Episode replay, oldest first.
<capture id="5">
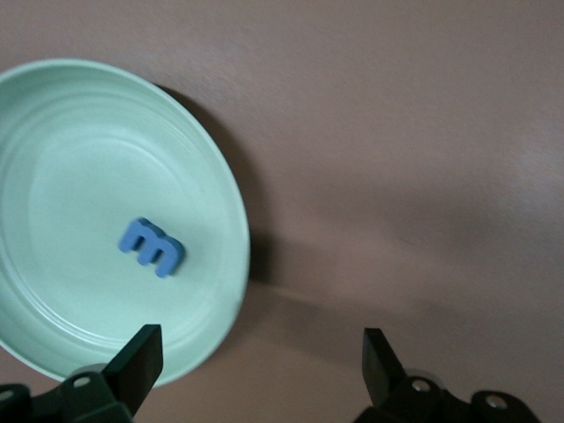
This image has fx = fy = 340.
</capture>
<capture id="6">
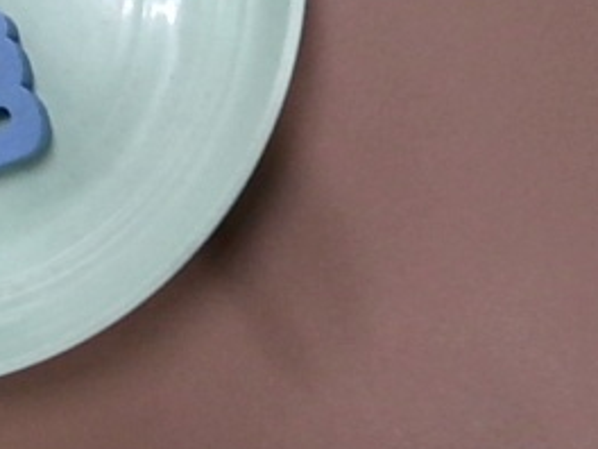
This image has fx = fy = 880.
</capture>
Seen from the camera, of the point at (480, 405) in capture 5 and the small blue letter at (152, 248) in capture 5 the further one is the small blue letter at (152, 248) in capture 5.
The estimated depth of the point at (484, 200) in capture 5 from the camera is 192mm.
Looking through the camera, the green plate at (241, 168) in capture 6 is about 201mm away.
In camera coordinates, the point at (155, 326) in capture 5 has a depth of 146mm.
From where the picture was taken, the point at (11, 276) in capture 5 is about 231mm away.
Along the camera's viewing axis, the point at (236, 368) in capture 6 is 231mm out.
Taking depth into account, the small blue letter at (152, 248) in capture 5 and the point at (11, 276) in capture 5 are 110mm apart.
